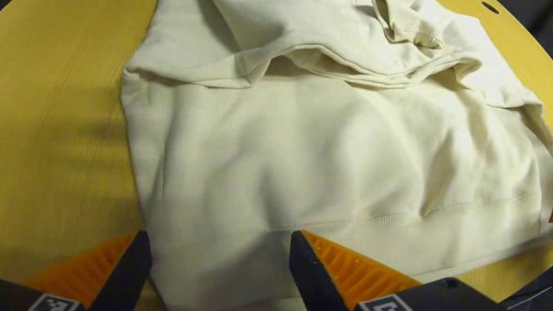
- Say the depth of the spot at pixel (44, 208). Report lengths in cm.
- 14.2 cm
- Looking at this photo, what's the depth of the spot at pixel (120, 47) (cm)?
- 22.9 cm
- distance from camera to the spot at pixel (191, 189) (cm)?
- 16.5 cm
- Of the two, the spot at pixel (144, 216) and the spot at pixel (79, 0), which one is farther back?
- The spot at pixel (79, 0)
